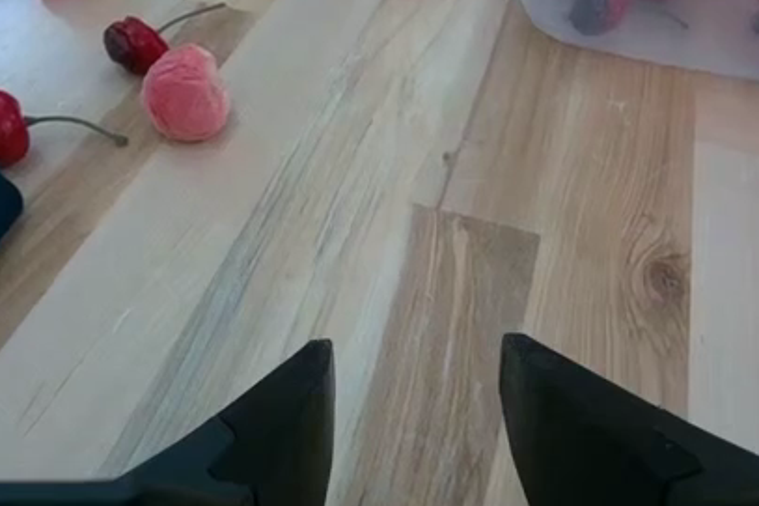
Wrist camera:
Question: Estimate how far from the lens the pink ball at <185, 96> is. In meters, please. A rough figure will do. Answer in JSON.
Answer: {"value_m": 0.20}

